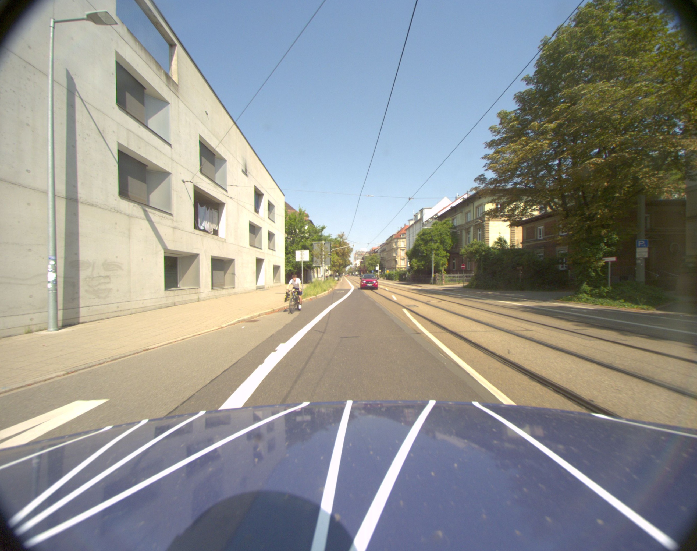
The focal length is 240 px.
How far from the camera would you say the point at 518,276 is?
2208 centimetres

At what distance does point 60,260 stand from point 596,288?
2292 centimetres

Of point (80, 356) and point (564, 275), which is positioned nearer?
point (80, 356)

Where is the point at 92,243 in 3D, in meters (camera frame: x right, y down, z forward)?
(-8.41, -1.14, 8.00)

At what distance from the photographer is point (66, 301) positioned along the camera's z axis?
7.24 m

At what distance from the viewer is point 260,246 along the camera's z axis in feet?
78.9

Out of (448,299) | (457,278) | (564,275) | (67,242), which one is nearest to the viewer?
(67,242)

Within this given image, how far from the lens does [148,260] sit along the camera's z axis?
1025 centimetres

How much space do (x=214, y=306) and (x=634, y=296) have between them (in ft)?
67.8

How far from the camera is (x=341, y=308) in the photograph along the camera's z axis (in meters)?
12.4

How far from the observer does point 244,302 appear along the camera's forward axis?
14296mm

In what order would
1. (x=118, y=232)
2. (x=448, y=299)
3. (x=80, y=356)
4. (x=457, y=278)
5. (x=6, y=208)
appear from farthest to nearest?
(x=457, y=278), (x=448, y=299), (x=118, y=232), (x=6, y=208), (x=80, y=356)

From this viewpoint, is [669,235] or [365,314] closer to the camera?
[365,314]

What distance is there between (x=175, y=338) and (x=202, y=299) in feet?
25.6

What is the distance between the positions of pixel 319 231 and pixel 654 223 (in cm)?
3547

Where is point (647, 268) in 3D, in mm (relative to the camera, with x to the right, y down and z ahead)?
(25157, -799, 20693)

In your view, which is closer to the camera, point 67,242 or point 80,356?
point 80,356

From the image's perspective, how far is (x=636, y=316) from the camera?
9.37m

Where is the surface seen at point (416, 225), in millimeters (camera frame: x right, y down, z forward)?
(17929, -14174, 65936)

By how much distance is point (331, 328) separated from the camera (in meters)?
7.81

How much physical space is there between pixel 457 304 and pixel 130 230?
14.5m

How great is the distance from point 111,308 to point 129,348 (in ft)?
13.0

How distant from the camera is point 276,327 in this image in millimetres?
8539
